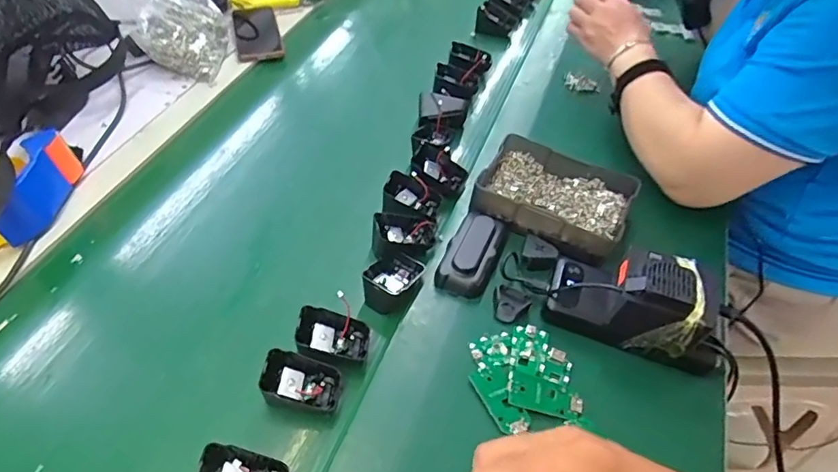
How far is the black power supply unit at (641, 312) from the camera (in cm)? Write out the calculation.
Edge pixels: (546, 298), (720, 359)
Real span ≈ 17.2 cm
Apparent span = √((720 - 546)² + (359 - 298)²) = 184 px
Focal length ≈ 510 px
Depth = focal length × real span / apparent span = 510 × 17.2 / 184 = 47.7 cm
